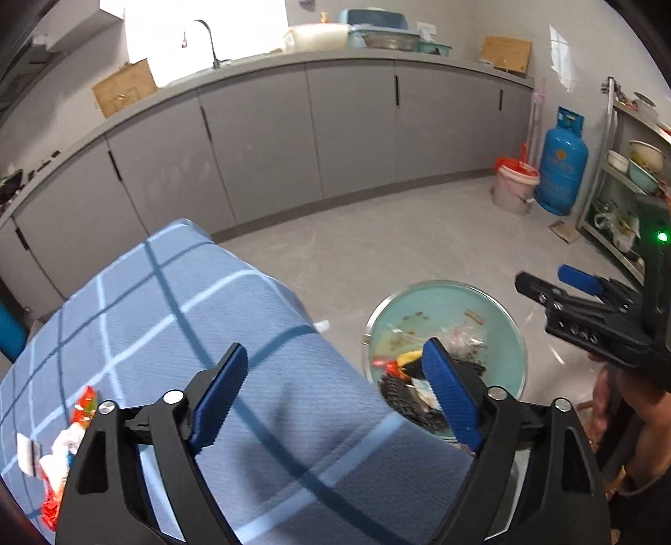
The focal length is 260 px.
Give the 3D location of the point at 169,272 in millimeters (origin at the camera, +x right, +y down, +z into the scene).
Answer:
(-208, -4, 283)

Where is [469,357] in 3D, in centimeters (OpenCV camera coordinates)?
(20.5, 12.4, 33.9)

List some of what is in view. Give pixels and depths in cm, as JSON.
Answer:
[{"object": "blue checked tablecloth", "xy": [176, 302], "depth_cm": 24.3}]

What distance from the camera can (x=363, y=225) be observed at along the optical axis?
1156 mm

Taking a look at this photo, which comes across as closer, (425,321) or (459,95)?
(425,321)

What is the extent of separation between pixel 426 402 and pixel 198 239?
41.2 cm

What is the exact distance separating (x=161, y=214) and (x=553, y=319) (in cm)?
124.2

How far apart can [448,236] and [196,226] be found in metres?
0.996

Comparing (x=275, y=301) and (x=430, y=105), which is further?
(x=430, y=105)

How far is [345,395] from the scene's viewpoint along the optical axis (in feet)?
0.537

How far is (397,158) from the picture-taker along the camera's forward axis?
1.180m

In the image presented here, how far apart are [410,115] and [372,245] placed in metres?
0.676

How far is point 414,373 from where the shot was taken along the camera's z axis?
1.236 ft

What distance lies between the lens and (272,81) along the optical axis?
76.1cm

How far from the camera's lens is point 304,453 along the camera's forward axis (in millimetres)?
136

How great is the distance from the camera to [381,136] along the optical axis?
42.22 inches

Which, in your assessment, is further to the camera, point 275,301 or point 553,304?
point 275,301

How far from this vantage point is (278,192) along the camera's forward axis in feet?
3.607
